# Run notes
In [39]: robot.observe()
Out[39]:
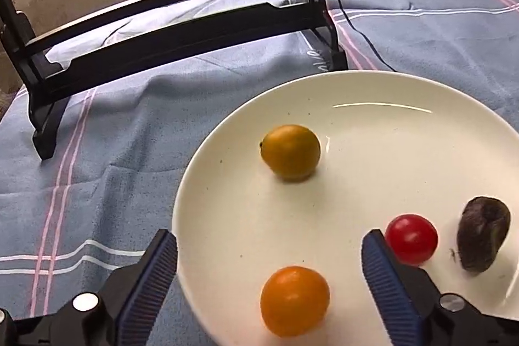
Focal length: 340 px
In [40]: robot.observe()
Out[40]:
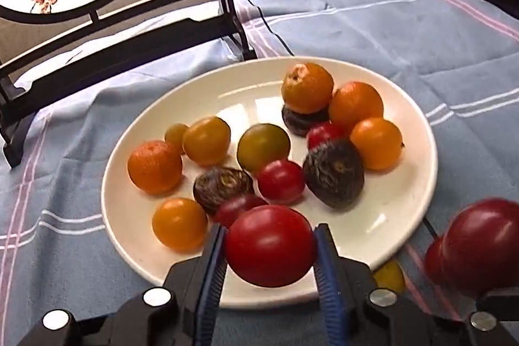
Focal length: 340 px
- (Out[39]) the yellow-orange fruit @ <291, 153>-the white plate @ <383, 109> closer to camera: The yellow-orange fruit
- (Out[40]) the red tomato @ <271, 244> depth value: 10cm
